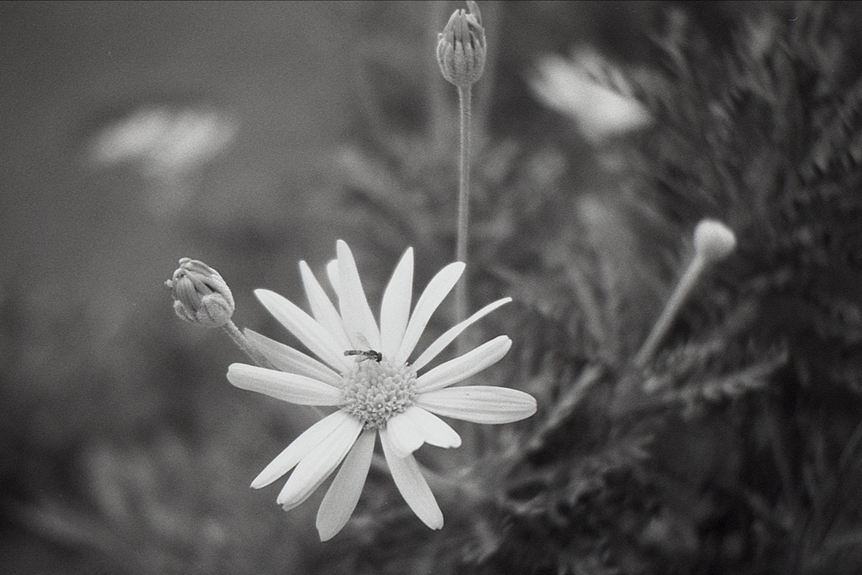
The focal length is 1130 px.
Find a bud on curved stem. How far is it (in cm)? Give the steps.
Position in the image: (704, 256)
Opposite edges: (638, 364), (722, 223)
Apparent span = sqrt((722 - 638)^2 + (364 - 223)^2) = 164 px
Actual span: about 3.1 cm
Distance from the camera = focal length * actual span / apparent span = 1130 * 3.1 / 164 = 21.4 cm
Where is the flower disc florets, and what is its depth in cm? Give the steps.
Position in the image: (379, 391)
Opposite edges: (342, 407), (416, 375)
Apparent span = sqrt((416 - 342)^2 + (407 - 375)^2) = 81 px
Actual span: about 1.4 cm
Distance from the camera = focal length * actual span / apparent span = 1130 * 1.4 / 81 = 19.5 cm
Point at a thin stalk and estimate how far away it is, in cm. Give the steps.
Position in the image: (464, 201)
Opposite edges: (460, 320), (465, 87)
Apparent span = sqrt((465 - 460)^2 + (320 - 87)^2) = 233 px
Actual span: about 4.1 cm
Distance from the camera = focal length * actual span / apparent span = 1130 * 4.1 / 233 = 19.9 cm
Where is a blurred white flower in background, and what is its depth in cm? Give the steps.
Position in the image: (163, 146)
Opposite edges: (87, 155), (234, 138)
Apparent span = sqrt((234 - 87)^2 + (155 - 138)^2) = 148 px
Actual span: about 4.5 cm
Distance from the camera = focal length * actual span / apparent span = 1130 * 4.5 / 148 = 34.4 cm
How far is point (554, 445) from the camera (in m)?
0.228
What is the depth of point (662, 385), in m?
0.220
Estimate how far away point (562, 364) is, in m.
0.228
